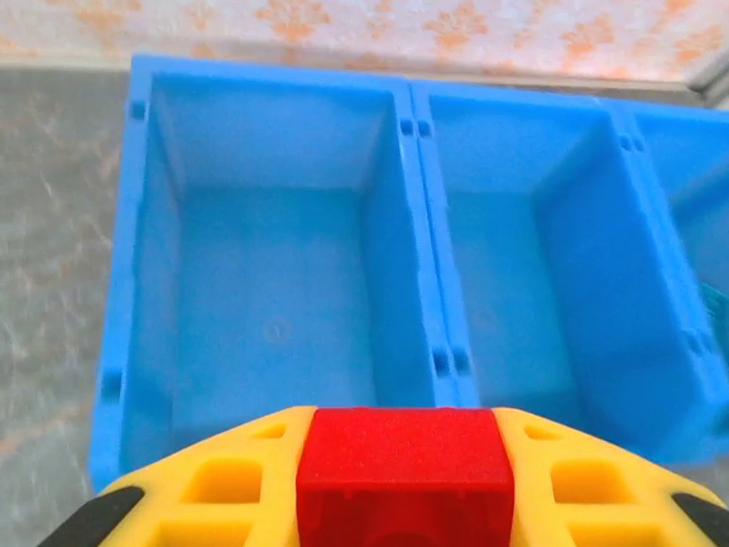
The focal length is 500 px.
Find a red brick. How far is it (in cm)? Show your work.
Location: (404, 464)
Edges: (297, 481), (513, 481)
Span in the image = 513 - 297 = 216 px
Real span ≈ 2.8 cm
Depth = focal length * real span / span in the image = 500 * 2.8 / 216 = 6.5 cm
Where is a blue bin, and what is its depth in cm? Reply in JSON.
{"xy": [418, 202], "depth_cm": 26.8}
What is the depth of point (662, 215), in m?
0.312
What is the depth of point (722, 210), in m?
0.423
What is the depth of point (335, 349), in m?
0.335
